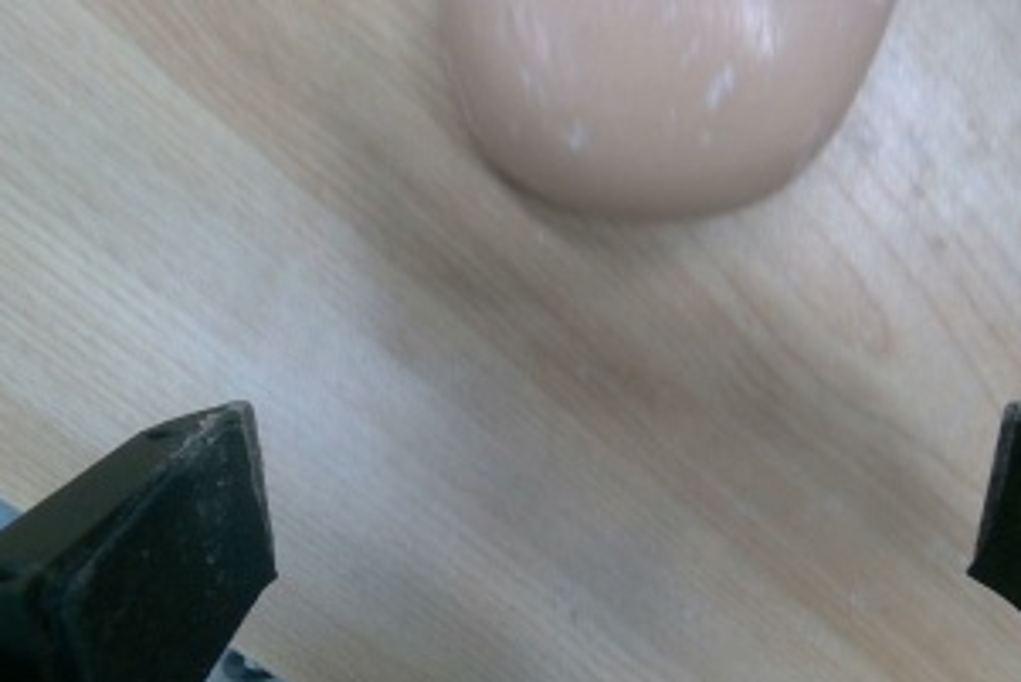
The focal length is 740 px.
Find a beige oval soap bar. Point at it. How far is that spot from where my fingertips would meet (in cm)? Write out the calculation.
Where the fingertips would meet: pixel (640, 449), depth ≈ 11.2 cm
Beige oval soap bar: pixel (656, 106), depth ≈ 8.6 cm
Forward = object depth − fingertip depth = 8.6 − 11.2 = -2.6 cm
Right of the fingertips ≈ 0.0 cm
Down from the fingertips ≈ -4.2 cm
Straight-line distance = √(forward² + right² + down²) = √((-2.6)² + 0.0² + (-4.2)²) = 4.9 cm
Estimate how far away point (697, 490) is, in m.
0.133
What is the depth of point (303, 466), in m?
0.131
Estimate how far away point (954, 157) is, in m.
0.113
